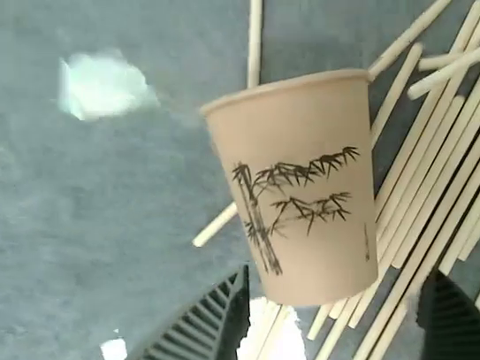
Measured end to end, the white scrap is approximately 4.0cm.
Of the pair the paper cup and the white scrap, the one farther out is the white scrap.
